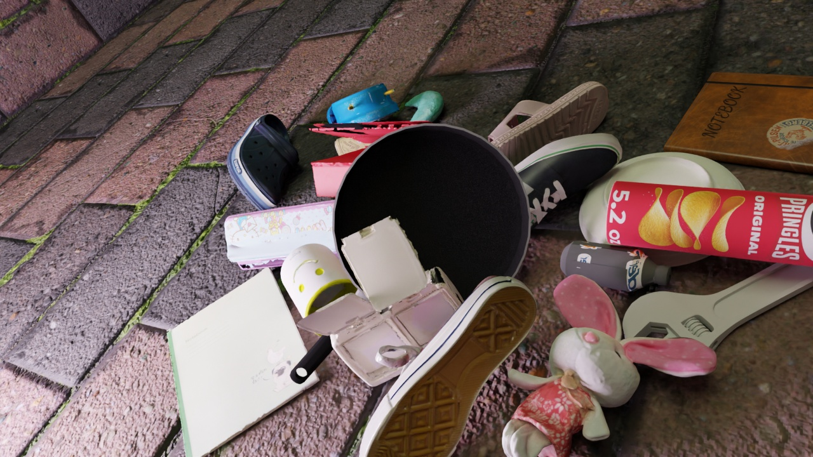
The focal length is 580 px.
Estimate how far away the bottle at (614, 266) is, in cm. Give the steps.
Edges: (560, 259), (669, 276)
True span parallel to the image plane ≈ 11.9 cm
Apparent span = √((669 − 560)² + (276 − 259)²) = 110 px
Distance = focal length × true span / apparent span = 580 × 11.9 / 110 = 62.7 cm
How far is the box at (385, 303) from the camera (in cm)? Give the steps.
Edges: (412, 244), (292, 379)
True span parallel to the image plane ≈ 18.5 cm
Apparent span = √((412 − 292)² + (379 − 244)²) = 181 px
Distance = focal length × true span / apparent span = 580 × 18.5 / 181 = 59.3 cm
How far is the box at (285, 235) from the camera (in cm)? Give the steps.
Edges: (226, 244), (332, 229)
True span parallel to the image plane ≈ 15.8 cm
Apparent span = √((332 − 226)² + (244 − 229)²) = 107 px
Distance = focal length × true span / apparent span = 580 × 15.8 / 107 = 85.6 cm
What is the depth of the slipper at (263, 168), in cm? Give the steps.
Edges: (286, 129), (240, 190)
True span parallel to the image plane ≈ 13.9 cm
Apparent span = √((286 − 240)² + (190 − 129)²) = 76 px
Distance = focal length × true span / apparent span = 580 × 13.9 / 76 = 106.1 cm
